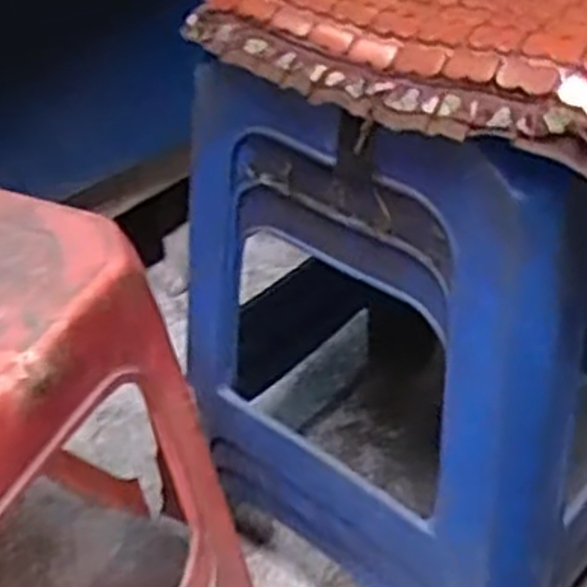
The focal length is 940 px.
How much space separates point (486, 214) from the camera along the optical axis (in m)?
0.492

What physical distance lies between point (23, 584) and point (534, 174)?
1.993 feet

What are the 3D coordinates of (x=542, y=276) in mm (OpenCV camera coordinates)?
(131, -10, 509)

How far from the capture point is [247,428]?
0.725 meters

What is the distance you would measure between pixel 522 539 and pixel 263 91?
12.68 inches

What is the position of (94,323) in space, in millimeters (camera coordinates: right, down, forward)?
(-107, 15, 499)

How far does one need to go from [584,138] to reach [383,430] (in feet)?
1.892

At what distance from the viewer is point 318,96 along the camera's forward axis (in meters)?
0.511

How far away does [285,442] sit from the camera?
2.305ft

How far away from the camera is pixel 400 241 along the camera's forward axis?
54.0cm

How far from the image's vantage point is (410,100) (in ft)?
1.561

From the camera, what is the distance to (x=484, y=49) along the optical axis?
475mm

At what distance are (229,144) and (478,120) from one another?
194 mm

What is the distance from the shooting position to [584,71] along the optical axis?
44.8cm

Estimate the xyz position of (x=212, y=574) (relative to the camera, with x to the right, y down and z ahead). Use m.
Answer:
(-0.058, 0.197, 0.669)

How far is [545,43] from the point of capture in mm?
461

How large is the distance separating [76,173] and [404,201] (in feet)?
1.856

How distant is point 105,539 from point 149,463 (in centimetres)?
9.8
